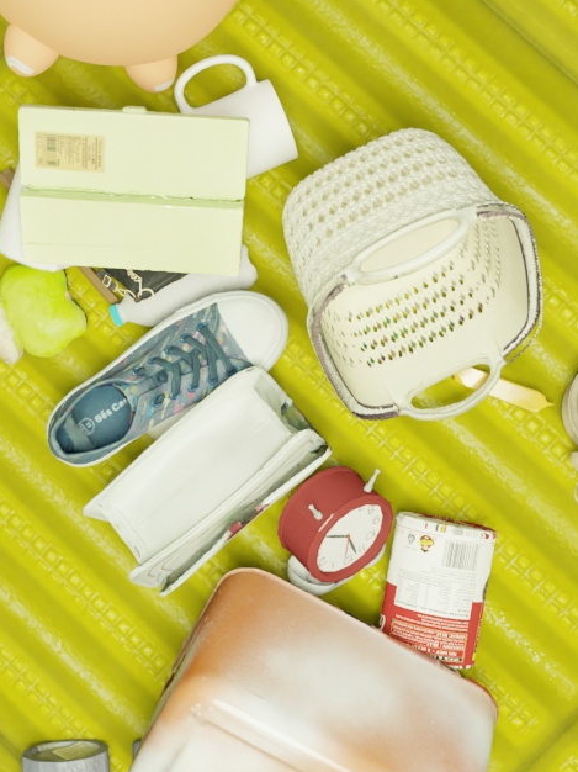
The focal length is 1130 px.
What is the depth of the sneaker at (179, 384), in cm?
95.6
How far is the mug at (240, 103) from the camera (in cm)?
100.2
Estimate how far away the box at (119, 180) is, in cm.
92.0
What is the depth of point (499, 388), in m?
0.996
